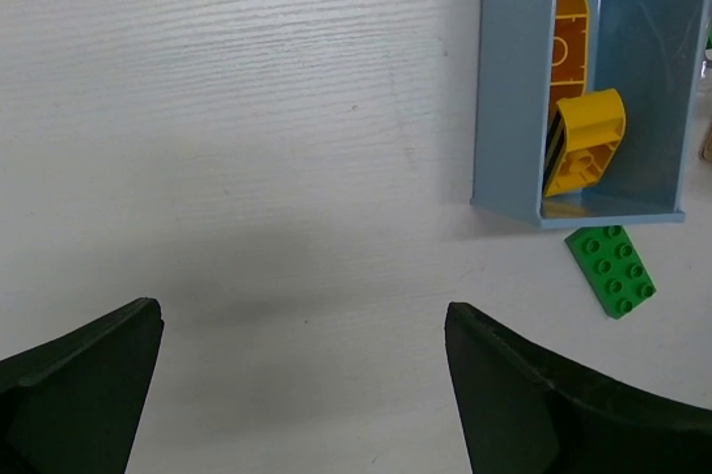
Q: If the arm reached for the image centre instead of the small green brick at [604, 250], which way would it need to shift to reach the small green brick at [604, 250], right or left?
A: right
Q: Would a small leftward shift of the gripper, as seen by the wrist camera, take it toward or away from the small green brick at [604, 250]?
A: away from
